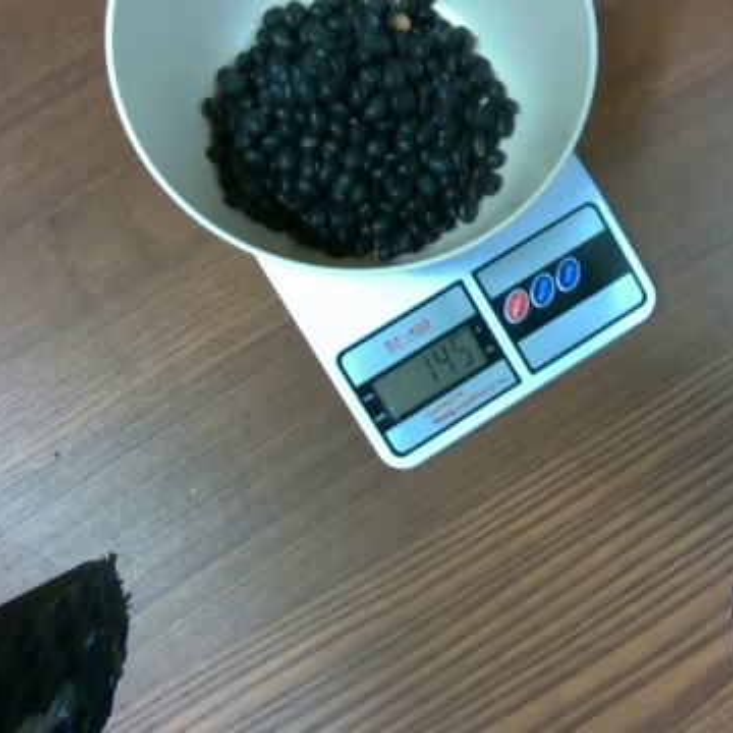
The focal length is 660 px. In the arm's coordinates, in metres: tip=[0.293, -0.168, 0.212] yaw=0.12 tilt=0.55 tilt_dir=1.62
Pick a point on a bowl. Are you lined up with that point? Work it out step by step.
Bowl: at (172, 39)
Where the gripper would land: (423, 480)
Gap right in the image ≈ -0.098 m
Gap up in the image ≈ 0.171 m
Image right, in the arm's axes = (cos(yaw), sin(yaw)) = (cos(0.12), sin(0.12)) = (0.993, 0.120)
Image up, in the arm's axes = (-sin(yaw), cos(yaw)) = (-0.120, 0.993)
Move = gap right × image right + gap up × image up = -0.098 × (0.993, 0.120) + 0.171 × (-0.120, 0.993) = (-0.118, 0.158) m
New position = tip + move = (0.293, -0.168) + (-0.118, 0.158) = (0.175, -0.010) m
Length of the move = √((-0.118)² + 0.158²) = 0.197 m
Lined up (within 0.02 m)? 0.197 ≥ 0.02, so no
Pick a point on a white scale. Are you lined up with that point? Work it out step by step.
White scale: at (442, 343)
Where the gripper would land: (423, 480)
Gap right in the image ≈ 0.008 m
Gap up in the image ≈ 0.065 m
Image right, in the arm's axes = (cos(yaw), sin(yaw)) = (cos(0.12), sin(0.12)) = (0.993, 0.120)
Image up, in the arm's axes = (-sin(yaw), cos(yaw)) = (-0.120, 0.993)
Move = gap right × image right + gap up × image up = 0.008 × (0.993, 0.120) + 0.065 × (-0.120, 0.993) = (0.000, 0.066) m
New position = tip + move = (0.293, -0.168) + (0.000, 0.066) = (0.293, -0.102) m
Length of the move = √(0.000² + 0.066²) = 0.066 m
Lined up (within 0.02 m)? 0.066 ≥ 0.02, so no
